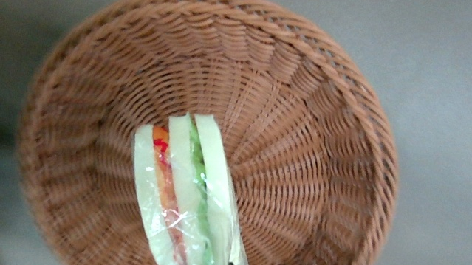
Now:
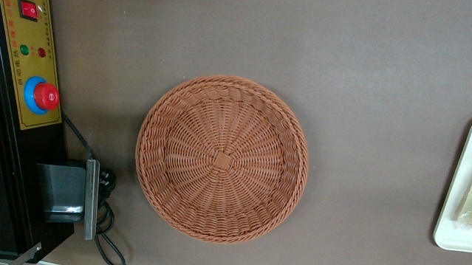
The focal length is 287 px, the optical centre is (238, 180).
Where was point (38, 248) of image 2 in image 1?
out of view
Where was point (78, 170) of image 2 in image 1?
out of view
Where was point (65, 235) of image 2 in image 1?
out of view
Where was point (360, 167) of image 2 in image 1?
out of view
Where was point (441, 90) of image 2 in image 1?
out of view
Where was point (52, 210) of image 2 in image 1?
out of view
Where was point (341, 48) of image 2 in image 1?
out of view
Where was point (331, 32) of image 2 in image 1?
out of view
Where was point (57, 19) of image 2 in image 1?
out of view
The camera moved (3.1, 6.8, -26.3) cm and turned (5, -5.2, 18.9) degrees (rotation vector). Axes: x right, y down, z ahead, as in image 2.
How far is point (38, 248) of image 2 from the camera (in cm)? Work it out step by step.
Match in image 1: out of view, so can't triangulate
Depth by eye ≈ 48.6 cm
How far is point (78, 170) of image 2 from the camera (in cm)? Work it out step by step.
Match in image 1: out of view, so can't triangulate
Depth by eye ≈ 49.9 cm
